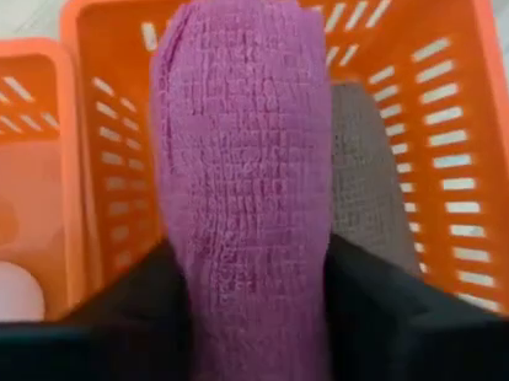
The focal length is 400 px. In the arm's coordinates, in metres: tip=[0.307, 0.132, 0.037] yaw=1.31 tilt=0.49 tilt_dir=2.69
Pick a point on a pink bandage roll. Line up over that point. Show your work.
Pink bandage roll: pixel (239, 149)
Going straight down, the gripper lands at: (247, 233)
Offset right in the image ≈ -0.009 m
Offset up in the image ≈ 0.017 m
Image right, in the arm's axes = (cos(yaw), sin(yaw)) = (cos(1.31), sin(1.31)) = (0.258, 0.966)
Image up, in the arm's axes = (-sin(yaw), cos(yaw)) = (-0.966, 0.258)
Move = offset right × image right + offset up × image up = -0.009 × (0.258, 0.966) + 0.017 × (-0.966, 0.258) = (-0.019, -0.004) m
New position = tip + move = (0.307, 0.132) + (-0.019, -0.004) = (0.288, 0.128) m
Length of the move = √((-0.019)² + (-0.004)²) = 0.019 m
Lined up before moving (within 0.02 m)? 0.019 < 0.02, so yes
